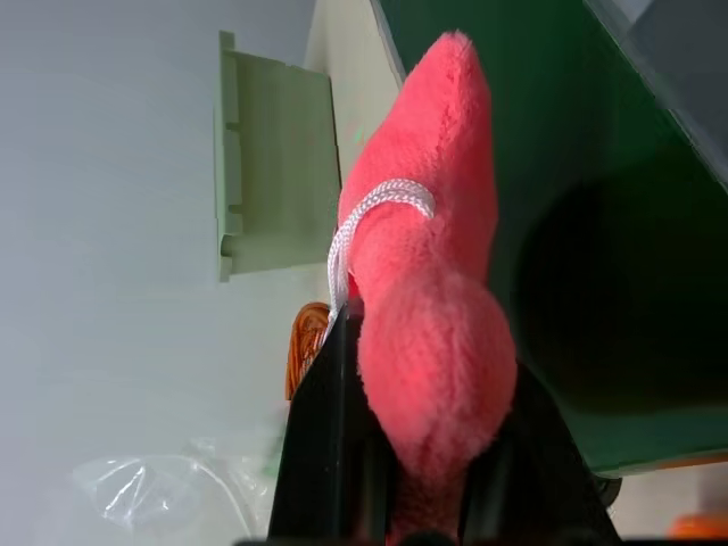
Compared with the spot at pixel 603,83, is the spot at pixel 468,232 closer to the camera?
Yep.
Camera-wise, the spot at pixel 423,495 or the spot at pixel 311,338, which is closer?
spot at pixel 423,495
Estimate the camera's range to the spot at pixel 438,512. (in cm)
6.3
